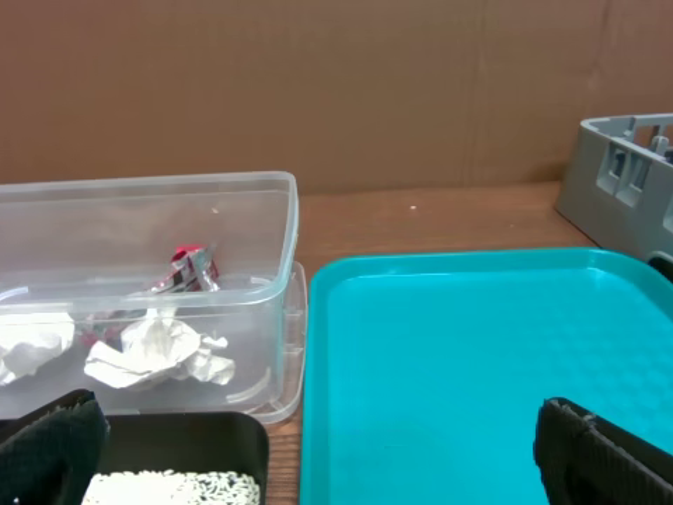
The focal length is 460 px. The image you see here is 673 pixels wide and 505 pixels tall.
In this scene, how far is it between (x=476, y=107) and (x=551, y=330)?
32.4 cm

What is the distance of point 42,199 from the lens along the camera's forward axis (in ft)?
1.271

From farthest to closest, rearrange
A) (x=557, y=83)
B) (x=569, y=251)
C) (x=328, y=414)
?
(x=557, y=83) > (x=569, y=251) > (x=328, y=414)

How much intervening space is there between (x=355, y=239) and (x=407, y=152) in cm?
16.7

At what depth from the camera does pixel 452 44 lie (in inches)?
21.19

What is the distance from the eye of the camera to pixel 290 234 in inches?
11.57

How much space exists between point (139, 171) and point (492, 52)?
1.545ft

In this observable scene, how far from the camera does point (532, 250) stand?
437 millimetres

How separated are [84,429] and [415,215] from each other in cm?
49.1

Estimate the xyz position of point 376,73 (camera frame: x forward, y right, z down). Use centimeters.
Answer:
(55.1, 4.8, -21.5)

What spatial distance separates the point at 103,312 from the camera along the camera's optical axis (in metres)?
0.256

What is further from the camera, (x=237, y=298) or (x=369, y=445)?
(x=369, y=445)

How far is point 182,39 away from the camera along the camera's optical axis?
1.723 feet

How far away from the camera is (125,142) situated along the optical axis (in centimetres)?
58.2

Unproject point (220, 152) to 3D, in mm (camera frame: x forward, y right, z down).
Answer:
(592, -152, -131)

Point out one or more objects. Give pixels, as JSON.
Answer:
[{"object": "tub wall", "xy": [279, 253]}]

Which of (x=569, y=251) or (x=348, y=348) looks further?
(x=569, y=251)

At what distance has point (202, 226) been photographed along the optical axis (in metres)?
0.408
